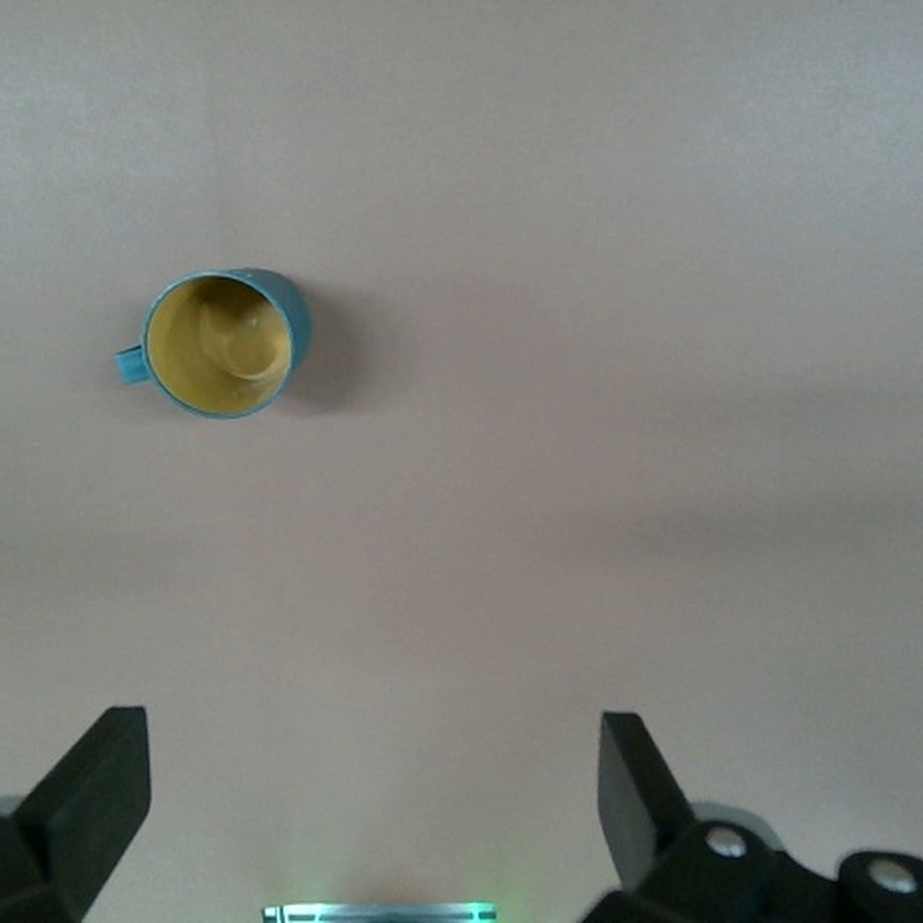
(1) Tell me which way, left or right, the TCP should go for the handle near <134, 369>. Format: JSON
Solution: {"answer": "left"}
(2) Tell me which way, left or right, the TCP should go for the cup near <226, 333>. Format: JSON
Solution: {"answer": "left"}
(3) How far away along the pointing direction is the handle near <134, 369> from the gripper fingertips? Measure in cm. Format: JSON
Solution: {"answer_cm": 30.1}
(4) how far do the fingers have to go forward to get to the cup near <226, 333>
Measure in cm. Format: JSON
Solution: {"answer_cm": 36.3}
